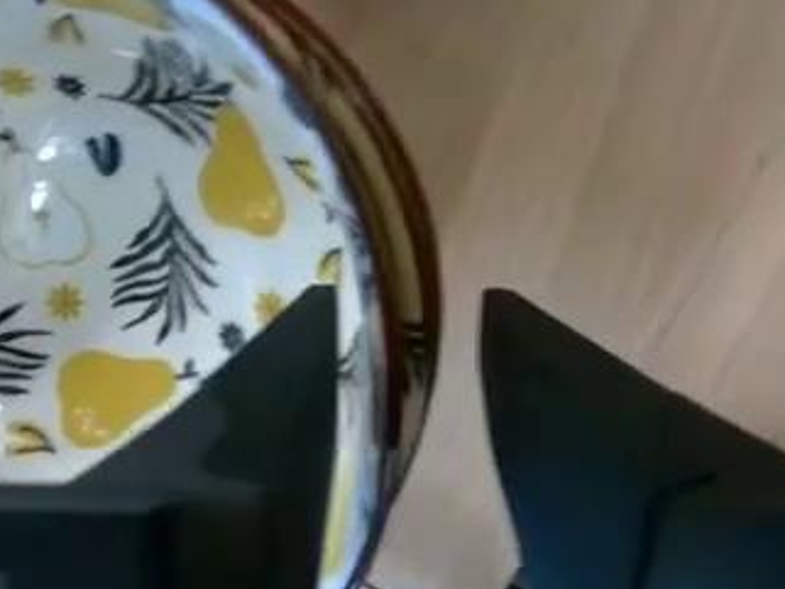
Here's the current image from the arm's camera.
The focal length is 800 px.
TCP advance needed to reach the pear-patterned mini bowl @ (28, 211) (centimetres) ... 4.1
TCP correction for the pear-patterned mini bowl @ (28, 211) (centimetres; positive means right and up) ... -7.1, 0.1
